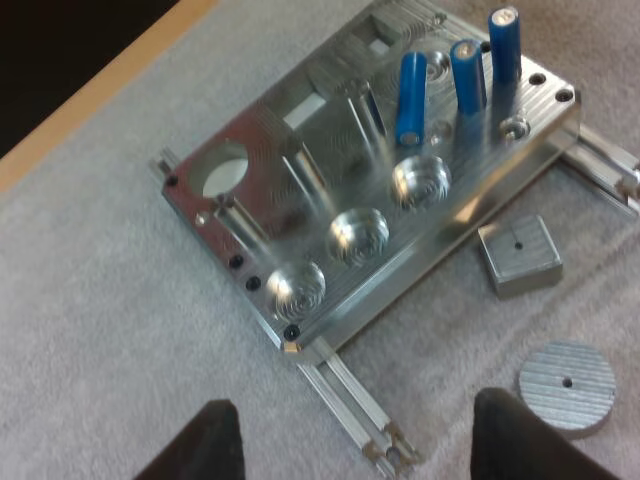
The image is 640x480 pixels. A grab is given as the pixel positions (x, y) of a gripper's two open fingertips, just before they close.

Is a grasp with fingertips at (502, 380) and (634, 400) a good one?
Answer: Yes

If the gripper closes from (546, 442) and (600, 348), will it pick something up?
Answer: Yes

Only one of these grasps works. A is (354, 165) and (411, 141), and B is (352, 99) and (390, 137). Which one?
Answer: B

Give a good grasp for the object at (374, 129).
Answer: [[341, 131], [396, 107]]

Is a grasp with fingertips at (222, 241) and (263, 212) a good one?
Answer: Yes

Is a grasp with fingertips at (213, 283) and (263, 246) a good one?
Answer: No

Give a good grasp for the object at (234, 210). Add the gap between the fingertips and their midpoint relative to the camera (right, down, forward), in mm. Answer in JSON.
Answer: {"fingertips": [[219, 247], [264, 206]], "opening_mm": 39, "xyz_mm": [-58, -16, 395]}

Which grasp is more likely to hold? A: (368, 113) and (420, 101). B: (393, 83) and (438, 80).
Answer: B

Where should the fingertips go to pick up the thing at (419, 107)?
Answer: [[404, 159], [424, 52]]

